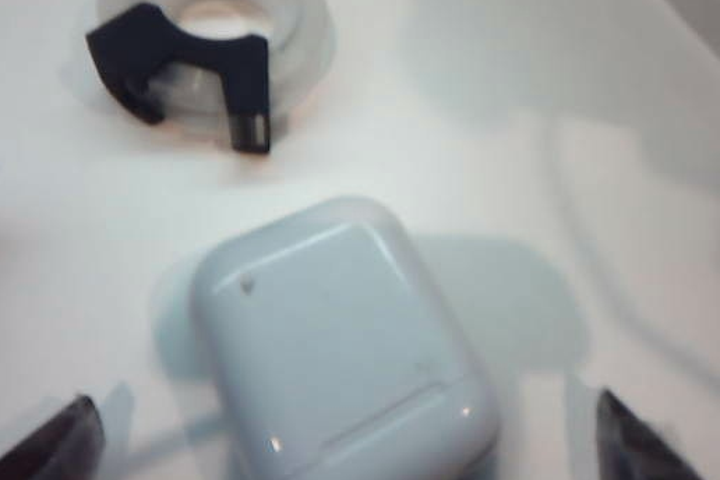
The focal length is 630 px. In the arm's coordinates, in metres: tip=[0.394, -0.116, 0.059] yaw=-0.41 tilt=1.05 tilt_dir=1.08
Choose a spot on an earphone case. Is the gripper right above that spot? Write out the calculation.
Earphone case: pixel (341, 357)
Where the gripper would land: (343, 423)
Error right in the picture ≈ -0.001 m
Error up in the picture ≈ 0.009 m
Picture right, in the arm's axes = (cos(yaw), sin(yaw)) = (cos(-0.41), sin(-0.41)) = (0.917, -0.399)
Picture up, in the arm's axes = (-sin(yaw), cos(yaw)) = (0.399, 0.917)
Move = error right × picture right + error up × picture up = -0.001 × (0.917, -0.399) + 0.009 × (0.399, 0.917) = (0.003, 0.009) m
Goal = tip + move = (0.394, -0.116) + (0.003, 0.009) = (0.397, -0.107) m
Length of the move = √(0.003² + 0.009²) = 0.009 m
Lined up (within 0.02 m)? 0.009 < 0.02, so yes
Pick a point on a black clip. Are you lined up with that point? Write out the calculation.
Black clip: pixel (212, 56)
Where the gripper would land: (343, 423)
Error right in the picture ≈ -0.031 m
Error up in the picture ≈ 0.069 m
Picture right, in the arm's axes = (cos(yaw), sin(yaw)) = (cos(-0.41), sin(-0.41)) = (0.917, -0.399)
Picture up, in the arm's axes = (-sin(yaw), cos(yaw)) = (0.399, 0.917)
Move = error right × picture right + error up × picture up = -0.031 × (0.917, -0.399) + 0.069 × (0.399, 0.917) = (-0.001, 0.076) m
Goal = tip + move = (0.394, -0.116) + (-0.001, 0.076) = (0.393, -0.040) m
Length of the move = √((-0.001)² + 0.076²) = 0.076 m
Lined up (within 0.02 m)? 0.076 ≥ 0.02, so no
